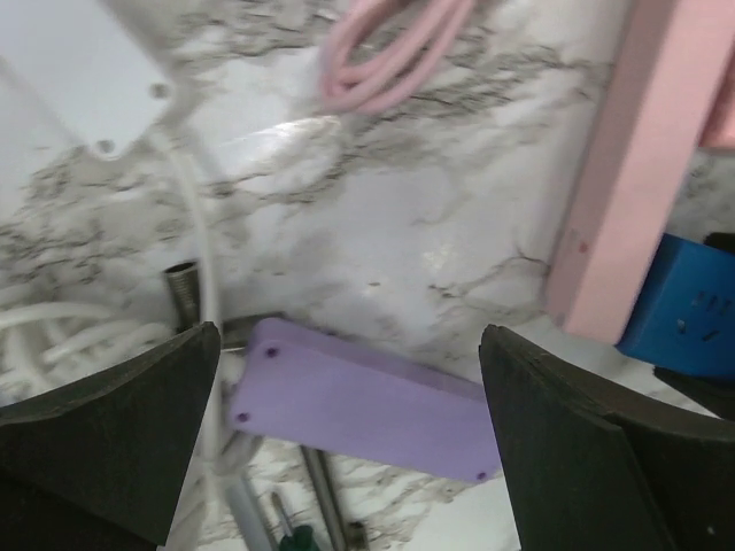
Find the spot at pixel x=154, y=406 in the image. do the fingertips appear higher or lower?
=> higher
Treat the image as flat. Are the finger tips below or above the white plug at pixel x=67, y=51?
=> below
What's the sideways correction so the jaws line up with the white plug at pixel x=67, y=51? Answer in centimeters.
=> left by 12.2
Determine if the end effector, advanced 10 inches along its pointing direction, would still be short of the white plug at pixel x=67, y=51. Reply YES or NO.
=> NO
